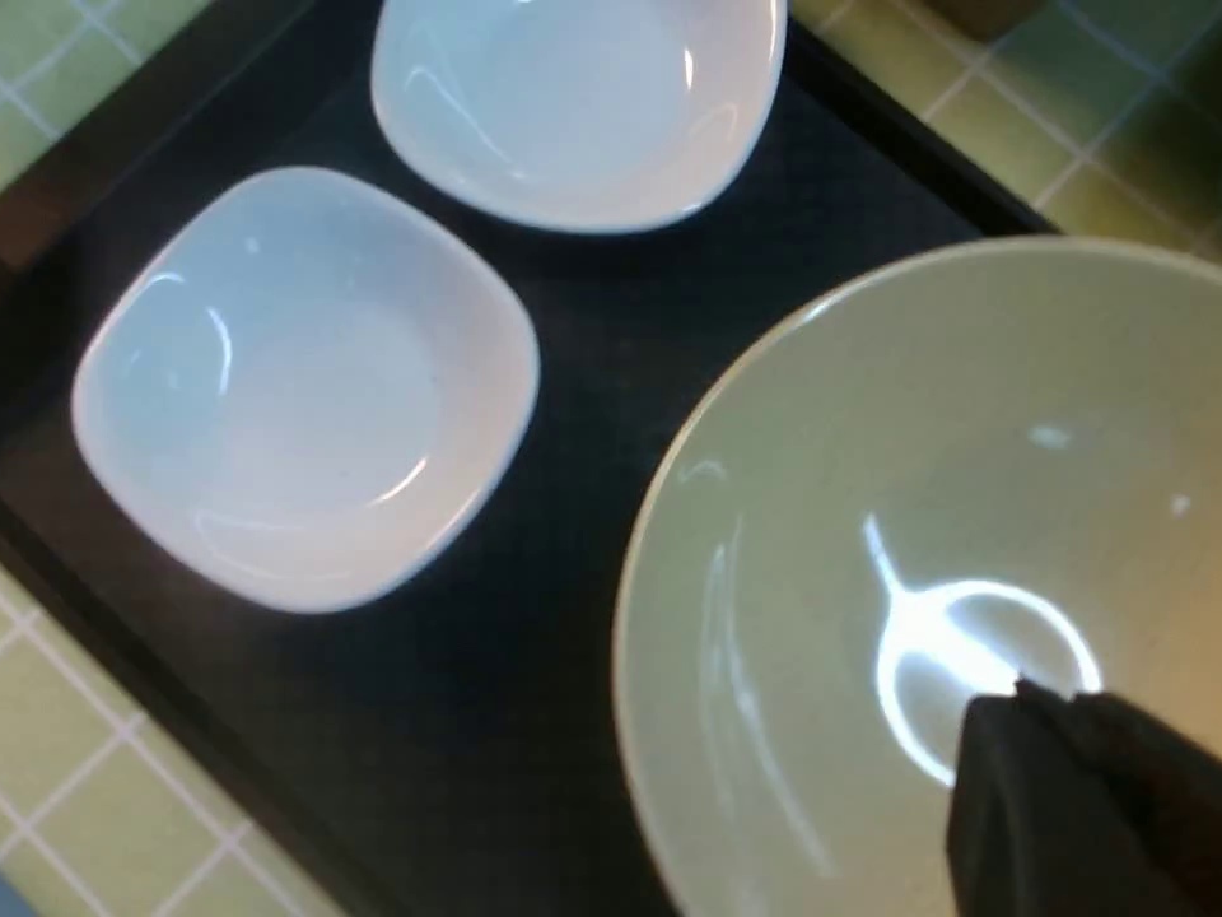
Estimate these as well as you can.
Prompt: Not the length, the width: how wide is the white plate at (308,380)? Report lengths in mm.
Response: Side to side, the width of the white plate at (308,380) is about 129 millimeters.

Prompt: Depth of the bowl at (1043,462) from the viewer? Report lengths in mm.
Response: Seen from the camera, the bowl at (1043,462) lies at a depth of 321 millimeters.

